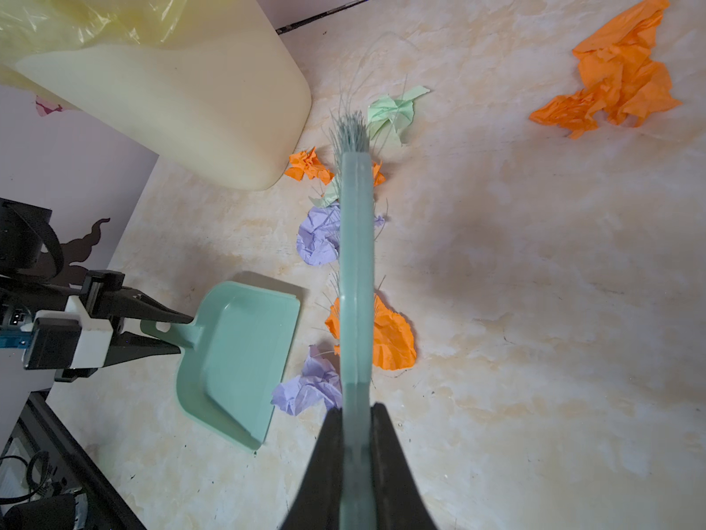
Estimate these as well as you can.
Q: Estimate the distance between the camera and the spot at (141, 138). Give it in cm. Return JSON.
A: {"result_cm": 34.6}
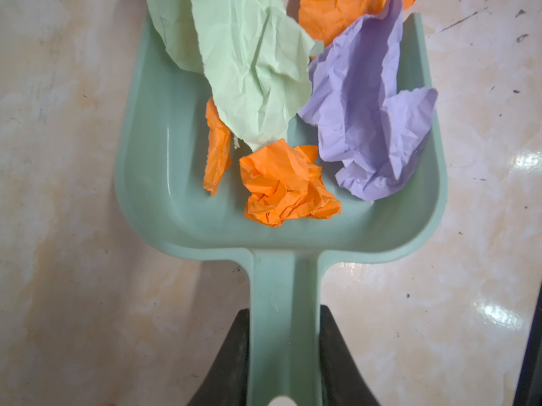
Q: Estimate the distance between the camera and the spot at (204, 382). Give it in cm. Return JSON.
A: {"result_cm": 6.5}
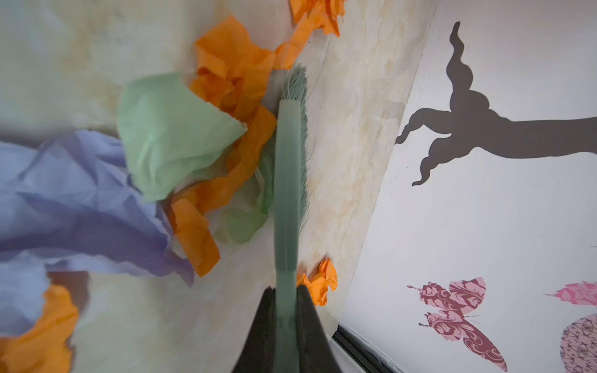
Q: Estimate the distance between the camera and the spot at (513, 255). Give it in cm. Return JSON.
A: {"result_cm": 39.5}
